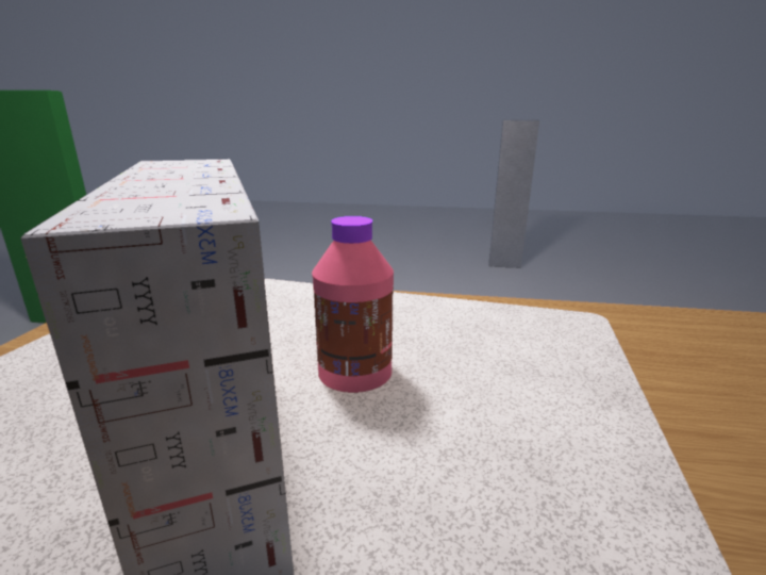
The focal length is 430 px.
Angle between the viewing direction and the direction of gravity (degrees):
69
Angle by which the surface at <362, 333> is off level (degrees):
90
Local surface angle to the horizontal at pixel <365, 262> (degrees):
54
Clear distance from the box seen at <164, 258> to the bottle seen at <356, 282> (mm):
46
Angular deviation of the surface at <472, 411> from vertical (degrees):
90
